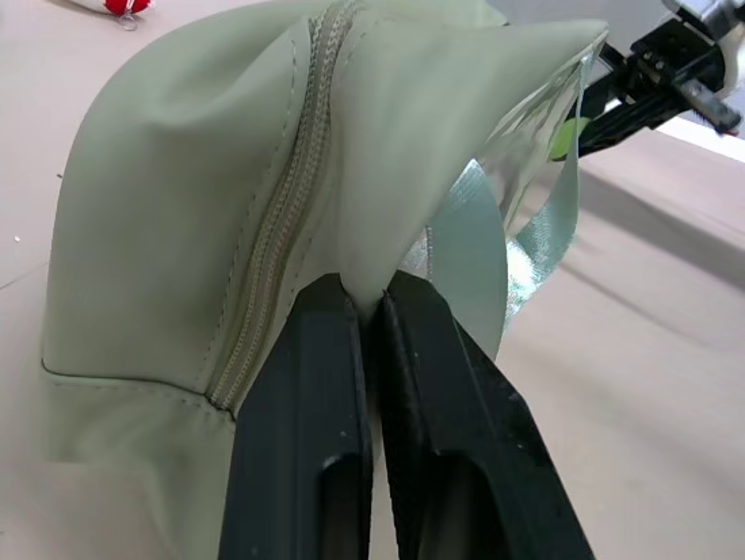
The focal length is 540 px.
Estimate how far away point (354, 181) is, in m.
0.09
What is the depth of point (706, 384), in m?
0.28
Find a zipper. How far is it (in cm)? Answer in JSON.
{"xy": [294, 191], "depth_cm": 10.6}
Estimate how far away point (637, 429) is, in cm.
24.8
